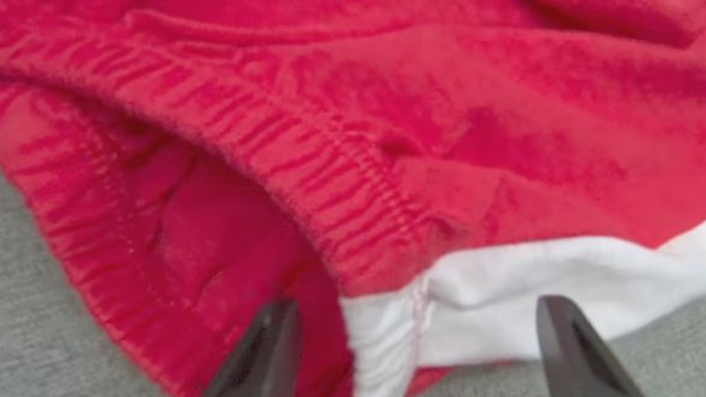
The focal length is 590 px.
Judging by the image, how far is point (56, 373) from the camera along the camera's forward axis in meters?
0.12

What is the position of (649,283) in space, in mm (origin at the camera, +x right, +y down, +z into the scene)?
(70, 19, 129)

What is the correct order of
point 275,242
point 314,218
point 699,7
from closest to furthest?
point 314,218 < point 275,242 < point 699,7

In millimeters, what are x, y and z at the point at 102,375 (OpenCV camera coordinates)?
(-49, 35, 120)

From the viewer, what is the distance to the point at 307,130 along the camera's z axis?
0.344 ft

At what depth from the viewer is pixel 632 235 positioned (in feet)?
0.43

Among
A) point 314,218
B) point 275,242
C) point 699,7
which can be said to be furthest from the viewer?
point 699,7

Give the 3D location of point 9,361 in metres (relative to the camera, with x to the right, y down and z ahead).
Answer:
(-0.065, 0.031, 0.118)

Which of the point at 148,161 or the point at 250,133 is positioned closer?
the point at 250,133

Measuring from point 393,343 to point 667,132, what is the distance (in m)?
0.10

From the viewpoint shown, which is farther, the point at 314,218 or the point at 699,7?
the point at 699,7

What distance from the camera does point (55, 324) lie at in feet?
0.40

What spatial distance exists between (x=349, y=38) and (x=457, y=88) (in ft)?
0.08

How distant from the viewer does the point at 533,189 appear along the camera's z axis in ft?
0.41

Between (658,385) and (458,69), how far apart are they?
9.3 centimetres

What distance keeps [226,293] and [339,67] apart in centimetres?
5.1

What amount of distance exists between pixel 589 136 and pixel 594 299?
0.04 metres

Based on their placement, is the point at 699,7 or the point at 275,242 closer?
the point at 275,242

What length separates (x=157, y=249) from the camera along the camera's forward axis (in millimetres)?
124

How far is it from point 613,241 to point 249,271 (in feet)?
0.26

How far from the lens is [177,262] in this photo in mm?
123

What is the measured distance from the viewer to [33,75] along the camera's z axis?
11.5 cm

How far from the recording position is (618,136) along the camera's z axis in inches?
5.41
